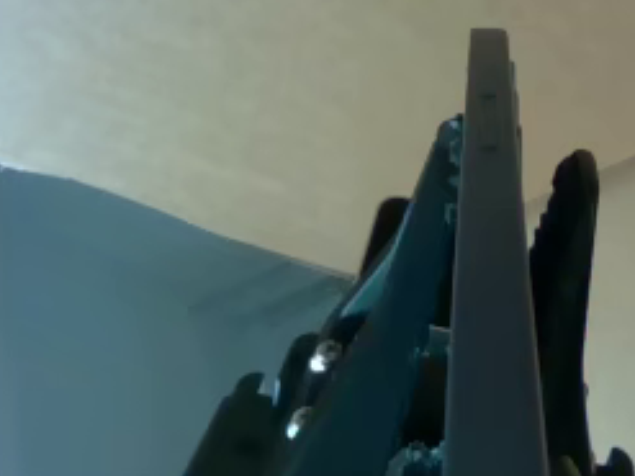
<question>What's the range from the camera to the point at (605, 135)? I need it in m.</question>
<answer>0.856m</answer>
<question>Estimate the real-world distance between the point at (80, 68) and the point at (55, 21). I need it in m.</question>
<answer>0.052m</answer>
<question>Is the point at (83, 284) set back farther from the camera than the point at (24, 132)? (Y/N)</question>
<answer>Y</answer>
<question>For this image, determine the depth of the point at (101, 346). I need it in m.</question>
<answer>2.648m</answer>
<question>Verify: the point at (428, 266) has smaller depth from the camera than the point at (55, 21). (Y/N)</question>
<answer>Y</answer>
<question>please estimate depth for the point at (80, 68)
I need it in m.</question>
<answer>0.617m</answer>
